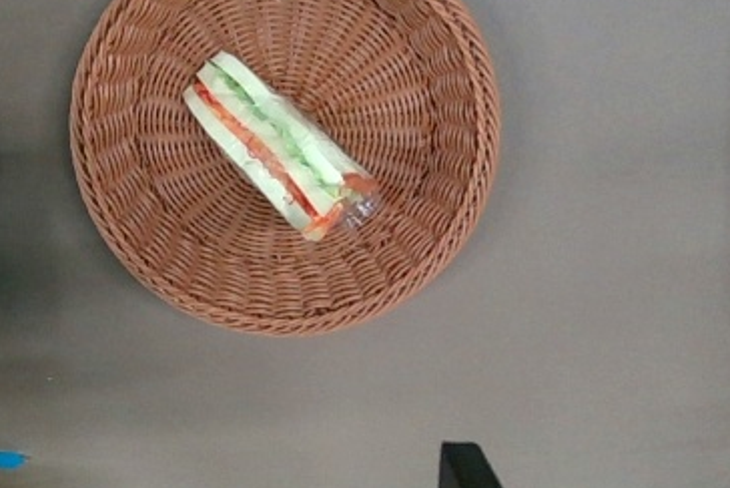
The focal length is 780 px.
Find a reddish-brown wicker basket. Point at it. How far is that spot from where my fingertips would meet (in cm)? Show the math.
Where the fingertips would meet: at (216, 454), depth ≈ 16.3 cm
Reddish-brown wicker basket: at (319, 3), depth ≈ 54.2 cm
Ahead = object depth − fingertip depth = 54.2 − 16.3 = 37.9 cm
Right of the fingertips ≈ 4.4 cm
Down from the fingertips ≈ -19.3 cm
Straight-line distance = √(ahead² + right² + down²) = √(37.9² + 4.4² + (-19.3)²) = 42.8 cm
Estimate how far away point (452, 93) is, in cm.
54.1
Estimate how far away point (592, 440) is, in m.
0.66
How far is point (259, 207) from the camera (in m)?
0.59
